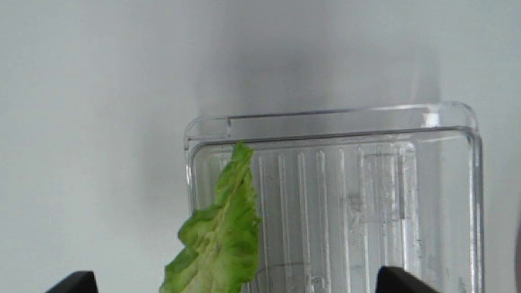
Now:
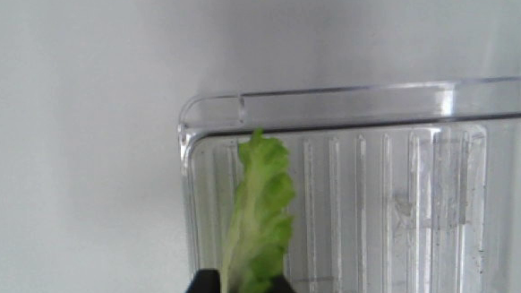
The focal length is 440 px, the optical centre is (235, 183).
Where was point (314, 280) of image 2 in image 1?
[289, 264]
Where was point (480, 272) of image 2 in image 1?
[419, 257]
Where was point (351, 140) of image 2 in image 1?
[313, 153]
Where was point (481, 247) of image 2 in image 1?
[418, 237]
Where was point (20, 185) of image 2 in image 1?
[59, 190]
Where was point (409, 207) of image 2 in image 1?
[360, 205]
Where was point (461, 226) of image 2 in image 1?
[402, 220]
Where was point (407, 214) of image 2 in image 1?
[359, 211]
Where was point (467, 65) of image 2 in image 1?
[398, 97]
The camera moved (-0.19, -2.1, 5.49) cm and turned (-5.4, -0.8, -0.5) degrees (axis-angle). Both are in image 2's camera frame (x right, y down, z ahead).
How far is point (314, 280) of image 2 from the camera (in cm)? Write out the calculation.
Match in image 1: (289, 264)
Lens distortion: small
Without the rotation = (289, 264) rotated by (5.4, 0.8, 0.5) degrees = (294, 222)
Shift in y = 222 - 280 = -58 px
Pixels from centre = 222 - 183 = 39 px
Depth = (focal length * move down - pixels from centre * move ahead) / shift = (440 * (-2.1) - 39 * 5.49) / (-58) = (-924 - 214.11) / (-58) = -1138.11 / (-58) = 19.6 cm
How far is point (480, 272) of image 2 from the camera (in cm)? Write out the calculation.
Match in image 1: (419, 257)
Lens distortion: small
Without the rotation = (419, 257) rotated by (5.4, 0.8, 0.5) degrees = (424, 217)
Shift in x = 424 - 480 = -56 px
Pixels from centre = 424 - 235 = 189 px
Depth = (focal length * move right - pixels from centre * move ahead) / shift = (440 * (-0.19) - 189 * 5.49) / (-56) = (-83.6 - 1037.61) / (-56) = -1121.21 / (-56) = 20.0 cm
